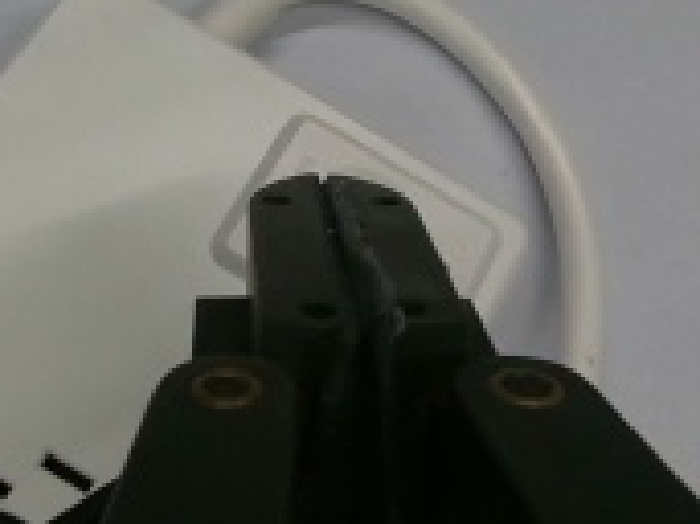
### Tell me how far it is between the spot at pixel x=321, y=431 and the power strip @ x=10, y=264.
approximately 6.6 cm

### The power strip @ x=10, y=264 — depth?
approximately 12.5 cm

### From the camera's point of view, how much farther is the spot at pixel x=489, y=51 than the spot at pixel x=321, y=431?
approximately 9.3 cm

### what is distance between the spot at pixel x=190, y=497 and the spot at pixel x=489, y=51
approximately 13.2 cm

### How far away from the viewer does the spot at pixel x=96, y=427 sit?
approximately 12.2 cm

### Camera-to-spot at pixel x=603, y=288 range?
approximately 17.1 cm

### Can you tell if the spot at pixel x=42, y=272 is more than 30 cm away from the camera?
no

### Can you measure the spot at pixel x=616, y=513 to the spot at pixel x=96, y=427?
approximately 8.0 cm

